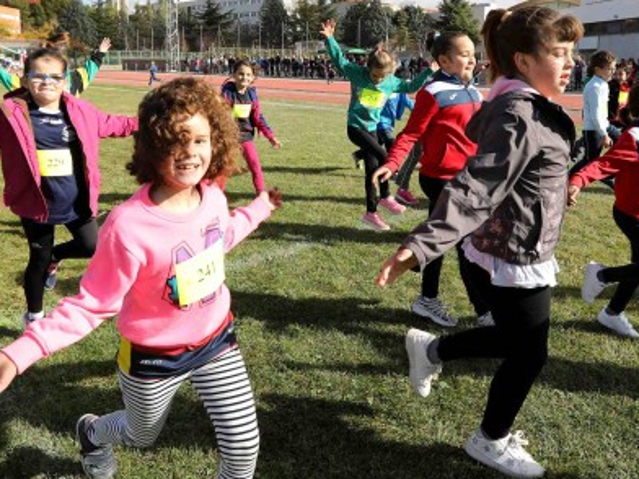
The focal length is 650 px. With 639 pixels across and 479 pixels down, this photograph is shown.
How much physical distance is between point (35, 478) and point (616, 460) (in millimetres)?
2744

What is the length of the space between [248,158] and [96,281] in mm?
6326

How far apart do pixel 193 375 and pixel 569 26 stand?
204cm

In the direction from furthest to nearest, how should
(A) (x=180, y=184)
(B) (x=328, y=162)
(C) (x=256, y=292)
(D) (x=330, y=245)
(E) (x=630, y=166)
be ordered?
(B) (x=328, y=162), (D) (x=330, y=245), (C) (x=256, y=292), (E) (x=630, y=166), (A) (x=180, y=184)

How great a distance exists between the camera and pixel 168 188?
2.42 meters

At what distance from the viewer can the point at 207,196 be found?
256cm

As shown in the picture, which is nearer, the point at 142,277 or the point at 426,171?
the point at 142,277

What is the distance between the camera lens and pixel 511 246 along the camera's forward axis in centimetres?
269

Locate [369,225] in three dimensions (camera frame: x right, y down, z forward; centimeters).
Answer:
(57, -16, 743)

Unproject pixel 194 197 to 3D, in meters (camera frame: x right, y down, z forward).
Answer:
(-0.47, -0.16, 2.51)

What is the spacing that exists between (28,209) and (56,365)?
107 cm

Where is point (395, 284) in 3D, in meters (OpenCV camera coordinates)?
(0.65, 0.38, 5.54)

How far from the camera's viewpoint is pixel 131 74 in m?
65.3

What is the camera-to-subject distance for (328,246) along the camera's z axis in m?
6.67

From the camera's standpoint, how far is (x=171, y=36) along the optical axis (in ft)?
207

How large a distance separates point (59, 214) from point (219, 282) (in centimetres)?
242

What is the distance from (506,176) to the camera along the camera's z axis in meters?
2.43

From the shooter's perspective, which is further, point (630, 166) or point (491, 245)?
point (630, 166)

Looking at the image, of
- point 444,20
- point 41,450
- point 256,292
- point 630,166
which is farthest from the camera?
point 444,20

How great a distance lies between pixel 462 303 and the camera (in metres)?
5.10

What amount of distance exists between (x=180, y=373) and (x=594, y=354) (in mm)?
2886

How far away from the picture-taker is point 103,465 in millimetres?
3066

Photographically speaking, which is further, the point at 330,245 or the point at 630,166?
the point at 330,245
